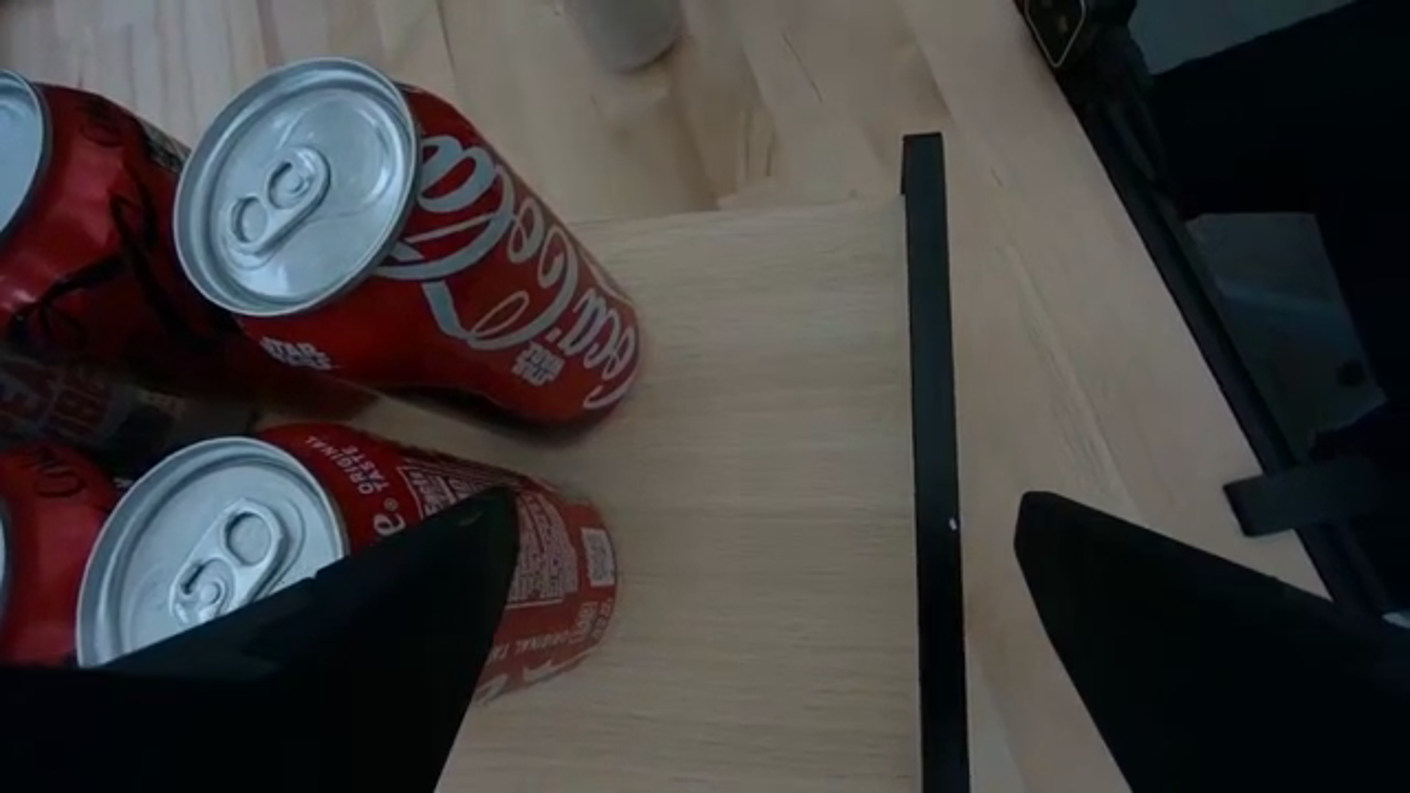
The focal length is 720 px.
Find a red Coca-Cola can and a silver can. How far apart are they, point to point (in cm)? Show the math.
Red Coca-Cola can: at (393, 265), depth: about 12.8 cm
Silver can: at (223, 529), depth: about 11.9 cm
Gap across the image: about 5.2 cm
Depth gap = 12.8 - 11.9 = 0.9 cm
Distance = sqrt(gap across the image^2 + depth gap^2) = sqrt(5.2^2 + 0.9^2) = 5.3 cm
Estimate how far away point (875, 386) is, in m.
0.224
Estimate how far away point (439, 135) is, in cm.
13.3
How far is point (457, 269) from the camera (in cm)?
13.5
